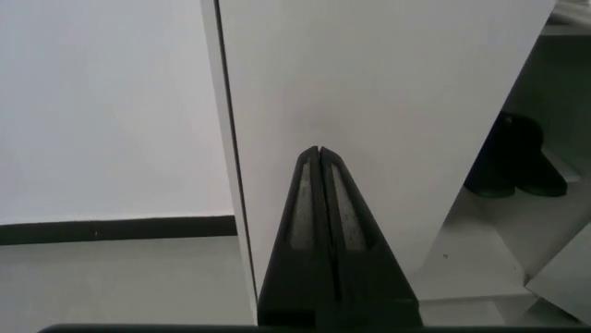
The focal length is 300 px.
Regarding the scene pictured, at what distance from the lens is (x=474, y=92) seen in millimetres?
259

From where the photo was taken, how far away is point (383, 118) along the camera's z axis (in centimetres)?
26.4

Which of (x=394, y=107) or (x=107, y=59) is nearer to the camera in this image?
(x=394, y=107)

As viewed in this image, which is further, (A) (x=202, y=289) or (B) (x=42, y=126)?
(A) (x=202, y=289)

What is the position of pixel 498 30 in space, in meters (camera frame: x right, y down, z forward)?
(0.155, -0.106, 0.226)

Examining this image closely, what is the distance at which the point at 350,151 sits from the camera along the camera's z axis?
0.281 metres

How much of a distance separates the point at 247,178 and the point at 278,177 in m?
0.030

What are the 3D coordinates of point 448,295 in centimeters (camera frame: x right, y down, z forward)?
(27.5, 22.3, 53.3)

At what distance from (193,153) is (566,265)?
67.3 cm

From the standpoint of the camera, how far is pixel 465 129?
0.933ft

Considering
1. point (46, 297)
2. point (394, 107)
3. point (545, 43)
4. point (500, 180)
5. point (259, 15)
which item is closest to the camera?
point (259, 15)

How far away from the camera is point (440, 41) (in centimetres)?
22.7

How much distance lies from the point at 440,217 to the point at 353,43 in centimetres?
25.0

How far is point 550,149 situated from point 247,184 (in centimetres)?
51.6

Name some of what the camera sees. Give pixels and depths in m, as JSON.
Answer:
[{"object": "door", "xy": [388, 75], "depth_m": 0.239}]

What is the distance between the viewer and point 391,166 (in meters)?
0.302

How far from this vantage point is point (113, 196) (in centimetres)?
67.0

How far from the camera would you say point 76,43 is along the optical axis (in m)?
0.467
